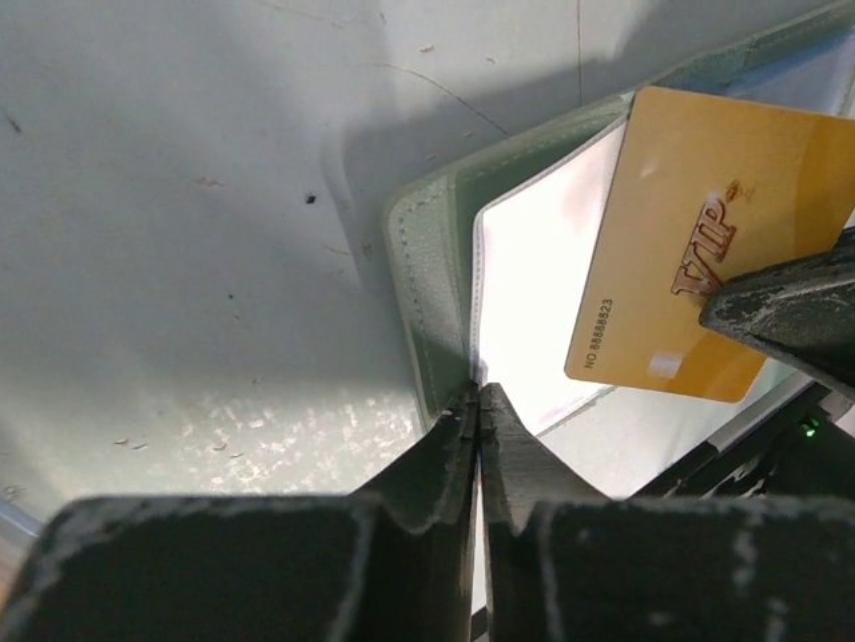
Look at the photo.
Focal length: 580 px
How far must the fingertips go to be at the card?
A: 4.2 cm
B: 2.2 cm
C: 8.2 cm
Answer: C: 8.2 cm
